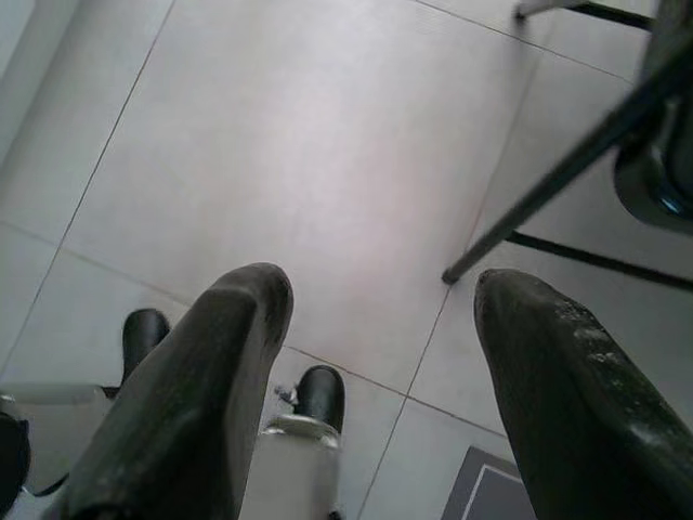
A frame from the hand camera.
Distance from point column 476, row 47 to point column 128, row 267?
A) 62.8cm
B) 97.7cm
A) 62.8cm
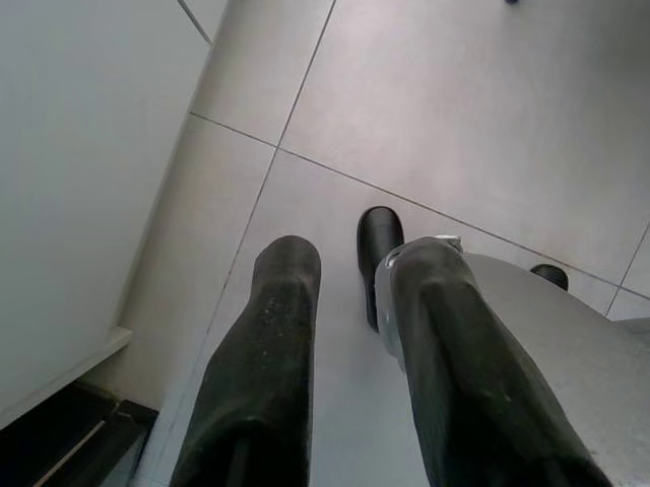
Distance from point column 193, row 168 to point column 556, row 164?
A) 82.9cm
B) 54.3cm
B) 54.3cm
